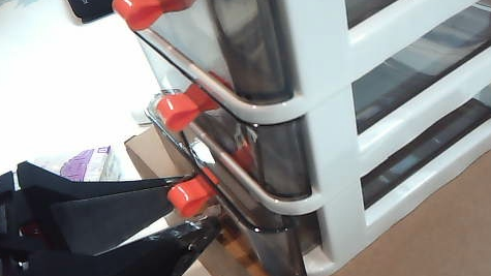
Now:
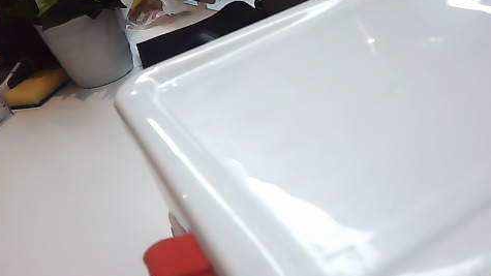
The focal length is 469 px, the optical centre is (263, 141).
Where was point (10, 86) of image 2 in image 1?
out of view
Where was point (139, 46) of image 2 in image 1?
out of view
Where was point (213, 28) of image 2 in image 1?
out of view
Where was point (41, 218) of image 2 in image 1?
out of view
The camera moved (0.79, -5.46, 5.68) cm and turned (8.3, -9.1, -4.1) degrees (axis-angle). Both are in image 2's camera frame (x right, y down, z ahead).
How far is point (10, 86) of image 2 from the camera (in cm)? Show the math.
Match in image 1: out of view, so can't triangulate
Estimated depth ≈ 89.9 cm
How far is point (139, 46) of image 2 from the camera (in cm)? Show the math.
Match in image 1: out of view, so can't triangulate
Estimated depth ≈ 95.7 cm
